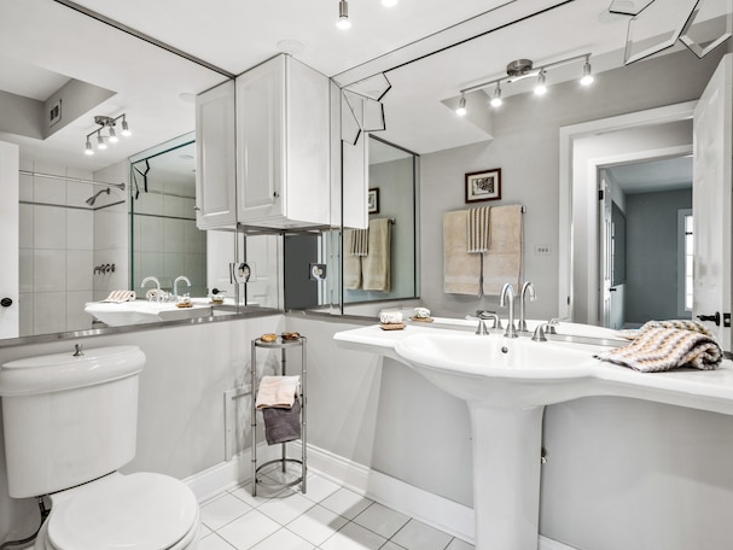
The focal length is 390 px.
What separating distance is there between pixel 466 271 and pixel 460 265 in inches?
1.5

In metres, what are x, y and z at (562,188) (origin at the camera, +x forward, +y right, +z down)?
(1.49, 0.75, -0.33)

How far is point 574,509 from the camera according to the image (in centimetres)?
142

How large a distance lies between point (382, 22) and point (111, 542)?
2.09 meters

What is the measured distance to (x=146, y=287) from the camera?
188 cm

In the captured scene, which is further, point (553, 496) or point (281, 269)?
point (281, 269)

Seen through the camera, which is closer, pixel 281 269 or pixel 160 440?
pixel 160 440

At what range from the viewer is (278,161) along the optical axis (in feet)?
6.40

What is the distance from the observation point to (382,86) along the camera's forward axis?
2.05 meters

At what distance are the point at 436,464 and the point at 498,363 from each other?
683mm

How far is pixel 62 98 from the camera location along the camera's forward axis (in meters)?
1.64

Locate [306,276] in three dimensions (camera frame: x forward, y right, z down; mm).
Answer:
(2375, -368, 11)

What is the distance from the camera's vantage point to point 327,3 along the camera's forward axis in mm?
1575

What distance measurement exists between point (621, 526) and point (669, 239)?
991 mm

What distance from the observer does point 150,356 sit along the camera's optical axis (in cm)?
179

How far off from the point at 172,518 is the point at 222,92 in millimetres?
2021

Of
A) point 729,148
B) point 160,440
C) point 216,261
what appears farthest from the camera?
point 216,261

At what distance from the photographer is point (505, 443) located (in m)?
1.32

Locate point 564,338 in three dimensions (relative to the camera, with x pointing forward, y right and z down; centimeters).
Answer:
(148, 76, 24)

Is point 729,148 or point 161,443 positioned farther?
point 161,443

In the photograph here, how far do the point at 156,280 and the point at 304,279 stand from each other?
804 mm

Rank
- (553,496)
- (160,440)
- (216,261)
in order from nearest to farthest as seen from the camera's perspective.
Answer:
(553,496), (160,440), (216,261)

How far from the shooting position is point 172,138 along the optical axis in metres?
2.05
